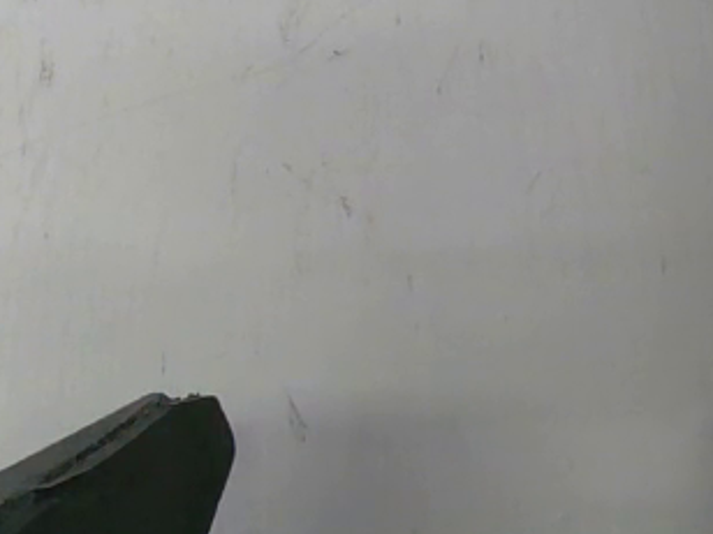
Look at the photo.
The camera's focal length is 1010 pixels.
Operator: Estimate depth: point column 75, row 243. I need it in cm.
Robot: 20.7
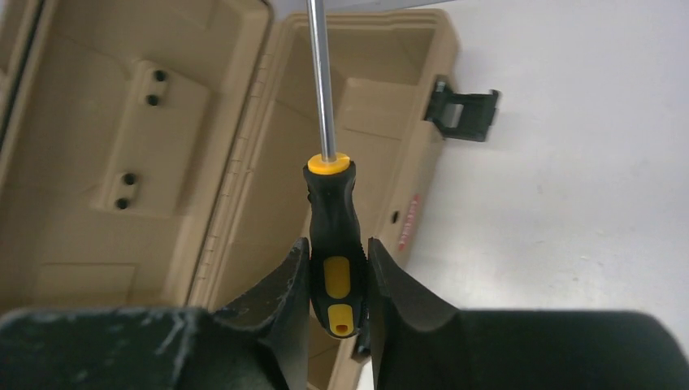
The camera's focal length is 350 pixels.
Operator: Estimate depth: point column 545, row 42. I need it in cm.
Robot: 46.5
